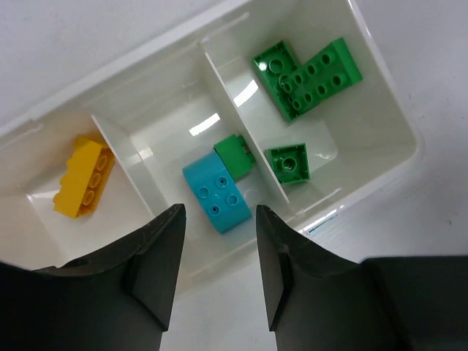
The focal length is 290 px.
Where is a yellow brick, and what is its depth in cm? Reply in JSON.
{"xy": [90, 164], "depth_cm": 22.5}
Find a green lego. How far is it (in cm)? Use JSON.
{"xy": [288, 161], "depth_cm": 25.3}
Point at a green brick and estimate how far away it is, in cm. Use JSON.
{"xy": [330, 72], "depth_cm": 19.4}
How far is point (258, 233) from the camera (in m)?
0.148
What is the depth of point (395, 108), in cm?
18.3
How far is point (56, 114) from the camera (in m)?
0.182
